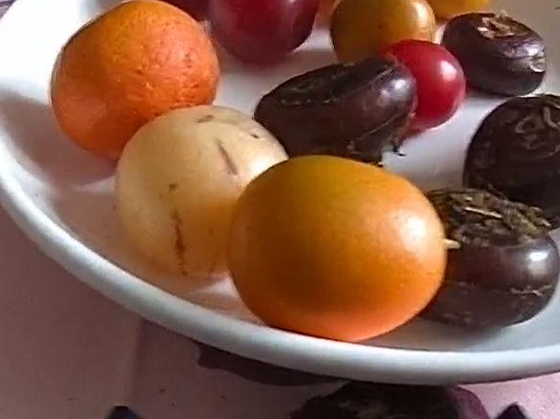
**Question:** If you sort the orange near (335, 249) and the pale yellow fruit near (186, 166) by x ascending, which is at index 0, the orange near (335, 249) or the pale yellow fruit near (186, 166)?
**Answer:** The pale yellow fruit.

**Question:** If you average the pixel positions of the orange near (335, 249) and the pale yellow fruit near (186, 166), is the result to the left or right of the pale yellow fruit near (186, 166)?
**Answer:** Right.

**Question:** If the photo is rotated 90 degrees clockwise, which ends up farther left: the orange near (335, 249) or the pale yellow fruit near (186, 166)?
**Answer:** The orange.

